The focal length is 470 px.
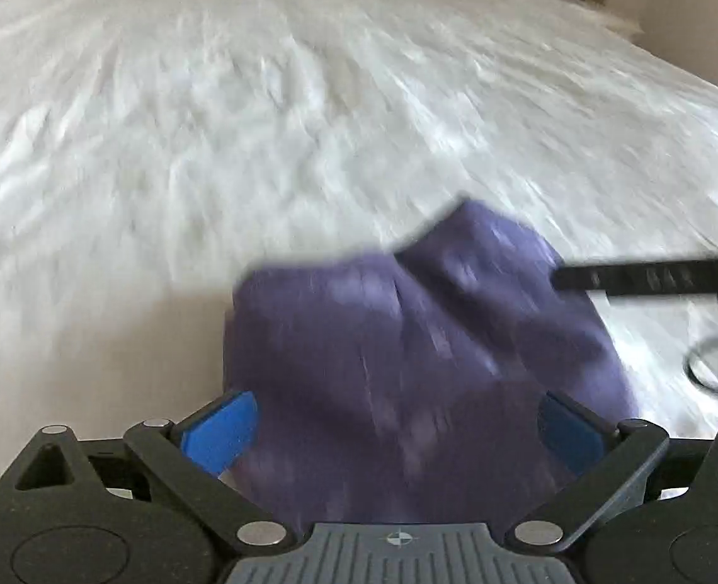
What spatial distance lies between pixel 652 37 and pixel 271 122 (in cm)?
180.8

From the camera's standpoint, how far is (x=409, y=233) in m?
0.378

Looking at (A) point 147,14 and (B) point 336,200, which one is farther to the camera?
(A) point 147,14

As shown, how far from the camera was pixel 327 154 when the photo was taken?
43.0cm

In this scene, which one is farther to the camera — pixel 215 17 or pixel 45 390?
pixel 215 17

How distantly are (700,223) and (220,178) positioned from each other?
48.8 centimetres

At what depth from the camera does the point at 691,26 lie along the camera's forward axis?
4.031 ft

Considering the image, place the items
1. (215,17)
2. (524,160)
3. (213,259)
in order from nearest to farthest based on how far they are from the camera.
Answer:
(213,259)
(524,160)
(215,17)

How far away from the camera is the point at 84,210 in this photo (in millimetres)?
338

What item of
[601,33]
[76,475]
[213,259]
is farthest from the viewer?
[601,33]

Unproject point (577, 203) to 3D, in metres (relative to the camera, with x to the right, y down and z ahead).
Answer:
(0.219, -0.090, 0.427)

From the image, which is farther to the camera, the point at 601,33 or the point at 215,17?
the point at 601,33

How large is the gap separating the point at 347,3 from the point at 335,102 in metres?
0.393

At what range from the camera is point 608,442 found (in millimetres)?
88

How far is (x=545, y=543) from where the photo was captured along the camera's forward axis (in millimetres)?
56

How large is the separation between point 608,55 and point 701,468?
909 mm

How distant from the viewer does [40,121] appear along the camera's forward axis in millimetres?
399

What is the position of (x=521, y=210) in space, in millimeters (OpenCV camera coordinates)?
(152, -78, 417)

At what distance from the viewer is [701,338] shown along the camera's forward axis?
12.31 inches

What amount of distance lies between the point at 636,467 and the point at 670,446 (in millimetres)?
15

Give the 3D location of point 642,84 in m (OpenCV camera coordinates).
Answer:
(0.471, -0.356, 0.625)

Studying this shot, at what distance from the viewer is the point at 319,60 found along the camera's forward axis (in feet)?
1.820

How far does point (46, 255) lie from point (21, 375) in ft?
0.341
